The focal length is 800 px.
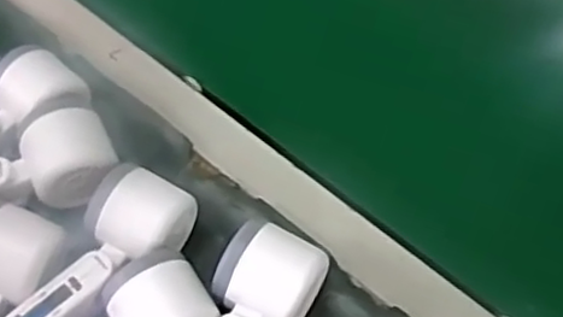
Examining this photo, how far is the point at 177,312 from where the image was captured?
465mm

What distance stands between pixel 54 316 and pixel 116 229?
70 mm

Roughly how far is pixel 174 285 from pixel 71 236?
0.084m

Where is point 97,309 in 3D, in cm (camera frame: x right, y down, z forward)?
(-11.2, 9.1, 47.3)

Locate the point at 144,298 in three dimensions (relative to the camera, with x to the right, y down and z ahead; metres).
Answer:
(-0.082, 0.084, 0.471)

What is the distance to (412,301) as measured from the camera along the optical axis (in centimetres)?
52.7

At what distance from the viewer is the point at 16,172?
513mm

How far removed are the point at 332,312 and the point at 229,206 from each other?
3.91 inches

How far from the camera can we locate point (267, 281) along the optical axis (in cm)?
47.8

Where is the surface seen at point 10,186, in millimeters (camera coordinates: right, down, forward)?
(-179, 18, 511)

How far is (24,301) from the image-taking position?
1.538 feet

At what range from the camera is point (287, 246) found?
0.482 metres

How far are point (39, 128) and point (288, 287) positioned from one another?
0.200 meters

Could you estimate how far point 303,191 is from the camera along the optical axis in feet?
1.843

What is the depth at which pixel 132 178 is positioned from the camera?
506 mm

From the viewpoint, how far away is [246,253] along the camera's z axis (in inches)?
18.91

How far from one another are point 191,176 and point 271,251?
0.104 m
